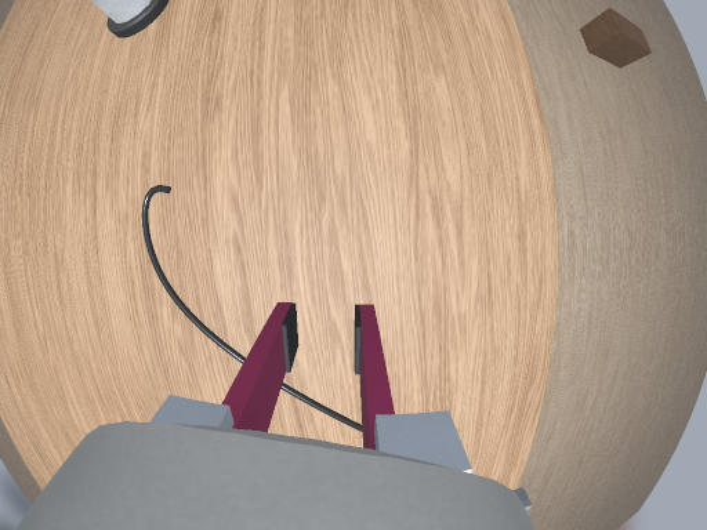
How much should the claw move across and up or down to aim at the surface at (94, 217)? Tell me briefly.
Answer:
Jog 10.5 inches left and 2.0 inches up.
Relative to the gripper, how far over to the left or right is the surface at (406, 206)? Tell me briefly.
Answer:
Around 2.4 inches right.
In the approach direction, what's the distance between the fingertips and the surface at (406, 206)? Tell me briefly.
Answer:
5.2 inches ahead.
